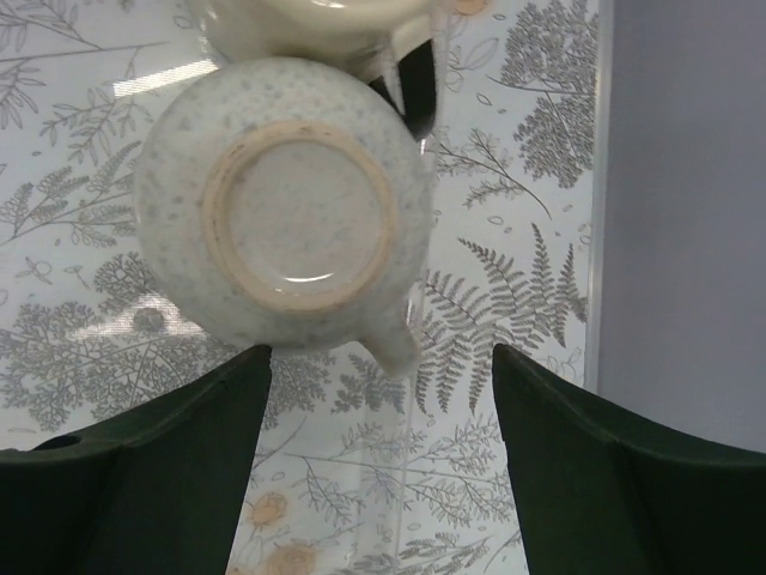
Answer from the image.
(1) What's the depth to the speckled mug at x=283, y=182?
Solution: 4.9 in
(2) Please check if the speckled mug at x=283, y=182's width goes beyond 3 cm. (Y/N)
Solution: Y
